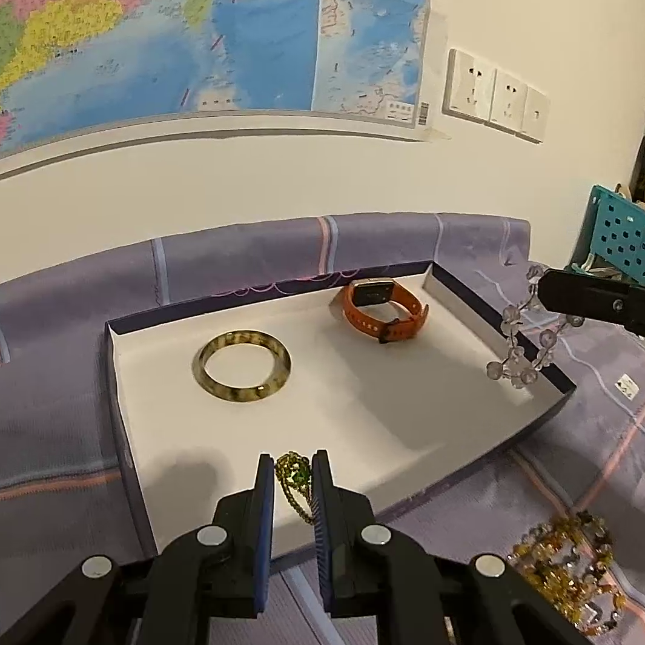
### Give your best guess for how wide the orange watch is. (Unit: meters) Leave out the unit.
0.069

